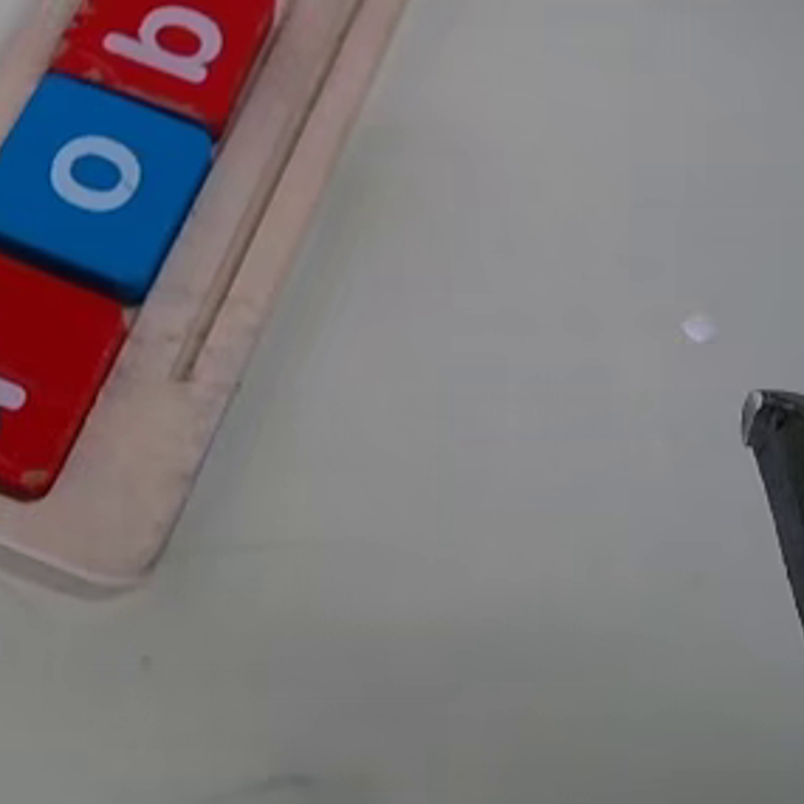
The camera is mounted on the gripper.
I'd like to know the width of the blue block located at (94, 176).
1.2 inches.
